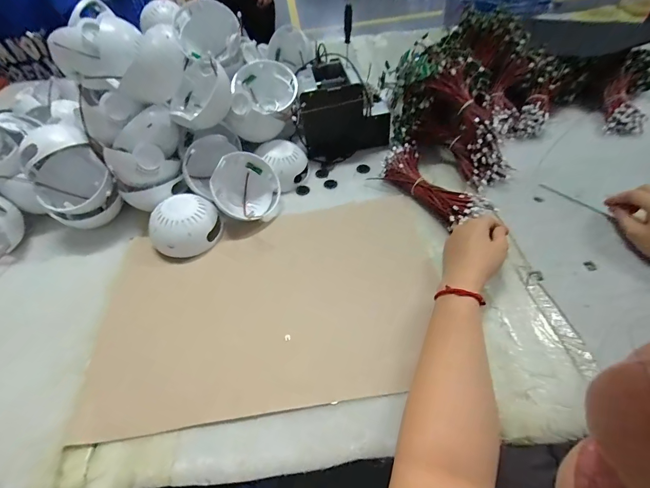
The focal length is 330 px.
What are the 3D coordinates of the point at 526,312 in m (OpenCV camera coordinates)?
(0.265, 0.090, 0.438)

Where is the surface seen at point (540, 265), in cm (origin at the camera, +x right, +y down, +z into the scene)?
(31.9, 3.1, 49.0)

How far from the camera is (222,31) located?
1.957ft

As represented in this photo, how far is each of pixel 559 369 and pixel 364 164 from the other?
1.506 feet

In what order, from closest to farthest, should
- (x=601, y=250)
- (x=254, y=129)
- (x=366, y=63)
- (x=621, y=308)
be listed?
(x=621, y=308)
(x=601, y=250)
(x=254, y=129)
(x=366, y=63)

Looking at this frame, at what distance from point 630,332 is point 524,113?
1.543 feet

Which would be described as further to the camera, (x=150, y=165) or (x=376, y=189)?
(x=376, y=189)

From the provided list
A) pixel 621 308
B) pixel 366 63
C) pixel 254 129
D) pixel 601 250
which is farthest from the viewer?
pixel 366 63

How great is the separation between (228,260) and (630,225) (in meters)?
0.607

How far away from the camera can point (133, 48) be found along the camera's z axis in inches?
21.25

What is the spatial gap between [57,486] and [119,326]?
0.592ft

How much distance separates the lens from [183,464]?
0.356 meters

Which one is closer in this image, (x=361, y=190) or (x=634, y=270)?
(x=634, y=270)

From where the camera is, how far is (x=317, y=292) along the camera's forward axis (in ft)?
1.720

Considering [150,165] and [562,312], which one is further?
[150,165]

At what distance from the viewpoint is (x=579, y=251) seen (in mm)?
502

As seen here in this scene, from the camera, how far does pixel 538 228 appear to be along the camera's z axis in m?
0.535

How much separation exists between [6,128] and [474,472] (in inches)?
31.73

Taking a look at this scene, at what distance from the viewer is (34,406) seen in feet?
1.335

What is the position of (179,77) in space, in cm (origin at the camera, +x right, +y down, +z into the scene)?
(-23.5, -27.0, 53.9)

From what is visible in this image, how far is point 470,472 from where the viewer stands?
0.294 metres

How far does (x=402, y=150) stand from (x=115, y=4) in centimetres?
189.8

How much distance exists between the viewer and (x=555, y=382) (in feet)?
1.245
